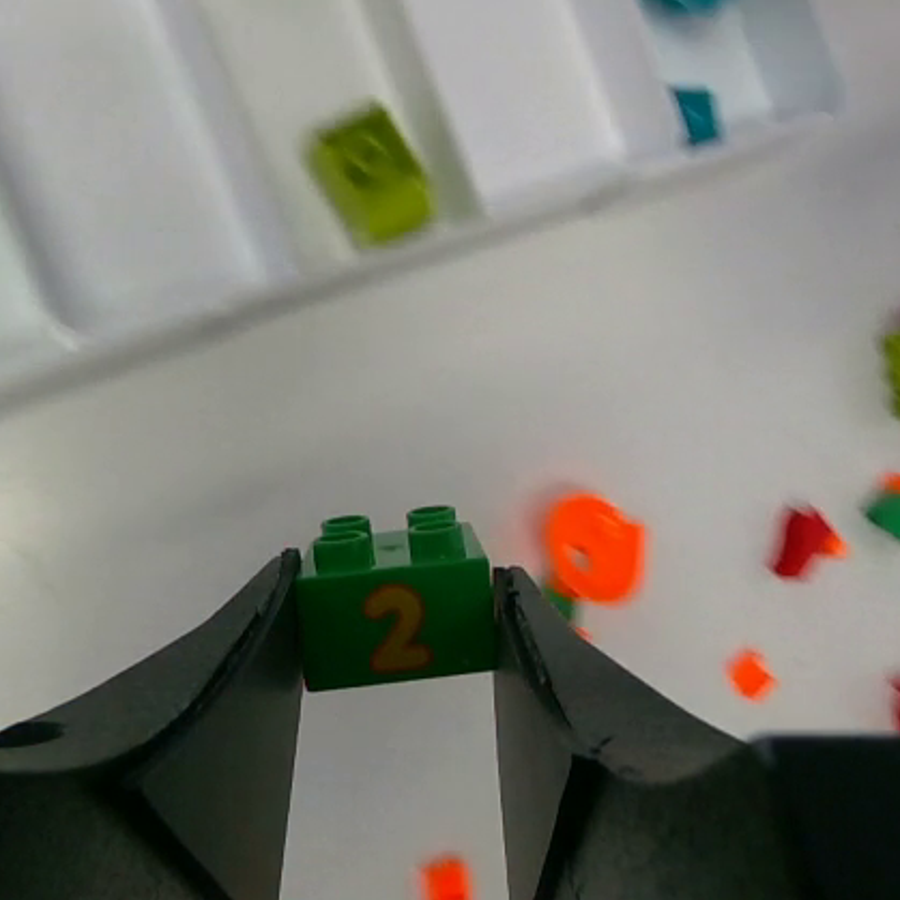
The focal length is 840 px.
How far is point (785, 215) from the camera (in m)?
0.425
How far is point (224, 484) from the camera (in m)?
0.309
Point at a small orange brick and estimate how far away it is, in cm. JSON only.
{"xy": [445, 875], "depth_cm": 32.7}
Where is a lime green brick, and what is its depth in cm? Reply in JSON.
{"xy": [364, 162], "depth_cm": 31.4}
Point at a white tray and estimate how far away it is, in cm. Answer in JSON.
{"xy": [125, 106], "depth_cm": 30.1}
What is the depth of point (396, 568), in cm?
13.3
